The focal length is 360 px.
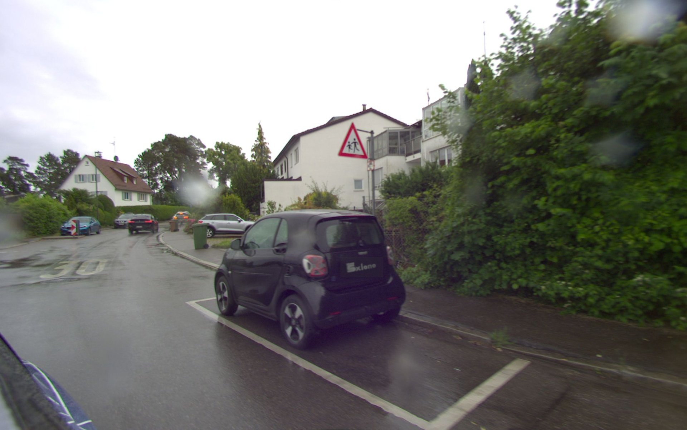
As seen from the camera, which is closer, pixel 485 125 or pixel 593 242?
pixel 593 242

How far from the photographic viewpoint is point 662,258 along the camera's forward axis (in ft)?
14.5

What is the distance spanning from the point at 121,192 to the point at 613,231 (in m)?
65.8

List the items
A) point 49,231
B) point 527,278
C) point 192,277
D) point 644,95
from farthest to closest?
1. point 49,231
2. point 192,277
3. point 527,278
4. point 644,95

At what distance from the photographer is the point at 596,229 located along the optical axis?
15.6 ft

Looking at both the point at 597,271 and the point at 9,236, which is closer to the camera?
the point at 597,271

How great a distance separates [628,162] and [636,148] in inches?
7.0

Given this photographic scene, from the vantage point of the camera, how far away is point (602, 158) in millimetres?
4659

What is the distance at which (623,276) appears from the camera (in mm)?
4582

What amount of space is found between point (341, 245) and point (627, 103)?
3.99m

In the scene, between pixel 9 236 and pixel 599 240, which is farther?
pixel 9 236

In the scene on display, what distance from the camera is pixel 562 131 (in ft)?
15.6

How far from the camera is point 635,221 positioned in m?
4.38

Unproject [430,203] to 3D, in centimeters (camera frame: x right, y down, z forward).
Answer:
(187, -20, 723)

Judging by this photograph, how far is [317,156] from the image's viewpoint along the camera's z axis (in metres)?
29.5

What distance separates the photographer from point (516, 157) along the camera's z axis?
18.9 feet

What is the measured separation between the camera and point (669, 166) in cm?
444

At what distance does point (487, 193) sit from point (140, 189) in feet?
228

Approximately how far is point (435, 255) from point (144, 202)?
69.1m

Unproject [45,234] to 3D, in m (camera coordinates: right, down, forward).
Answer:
(-22.10, 1.51, 26.98)

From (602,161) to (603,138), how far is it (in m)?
0.80

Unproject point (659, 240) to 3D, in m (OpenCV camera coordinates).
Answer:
(3.77, 0.31, 4.18)

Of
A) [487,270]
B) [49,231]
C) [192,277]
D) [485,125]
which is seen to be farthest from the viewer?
[49,231]
